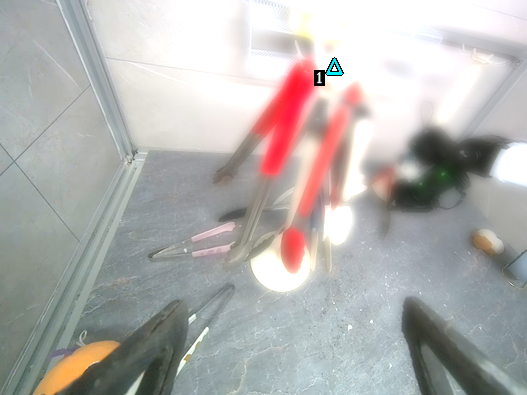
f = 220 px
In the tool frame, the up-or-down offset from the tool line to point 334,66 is 3.6in up.
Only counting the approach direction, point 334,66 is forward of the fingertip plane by 7.7in.
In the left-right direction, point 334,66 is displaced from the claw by 1.6in to the right.
